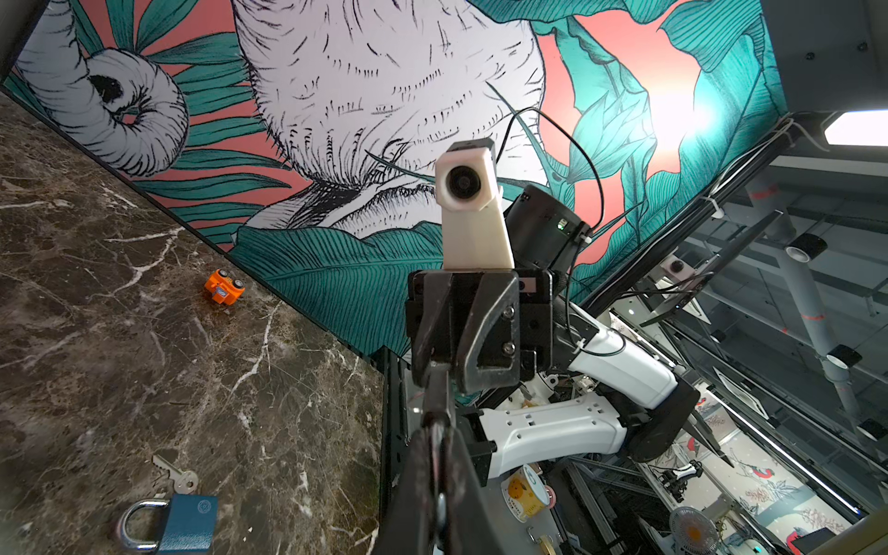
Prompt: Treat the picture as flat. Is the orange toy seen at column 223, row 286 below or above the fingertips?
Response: above

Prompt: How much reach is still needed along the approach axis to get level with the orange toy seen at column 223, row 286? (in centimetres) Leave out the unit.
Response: 30.8

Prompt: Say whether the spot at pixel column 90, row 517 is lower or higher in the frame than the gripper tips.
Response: lower

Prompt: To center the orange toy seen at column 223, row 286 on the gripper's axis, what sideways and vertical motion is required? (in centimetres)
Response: left by 28.2, down by 12.3

